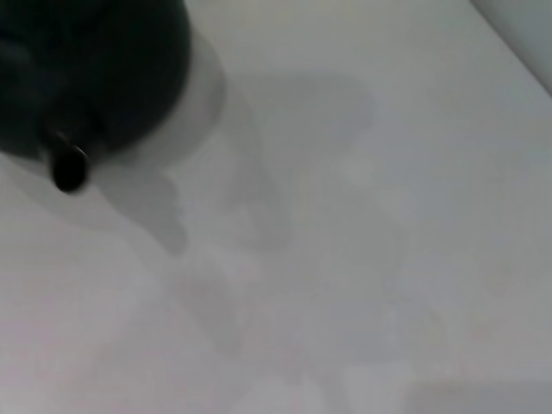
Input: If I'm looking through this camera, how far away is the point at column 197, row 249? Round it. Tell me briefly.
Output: Depth: 0.28 m.
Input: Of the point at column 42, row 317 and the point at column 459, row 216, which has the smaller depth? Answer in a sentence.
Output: The closer one is the point at column 42, row 317.
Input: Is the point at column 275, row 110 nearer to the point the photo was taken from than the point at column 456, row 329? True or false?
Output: False.
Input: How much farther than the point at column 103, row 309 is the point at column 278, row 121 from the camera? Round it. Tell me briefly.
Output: Roughly 0.06 m farther from the camera.
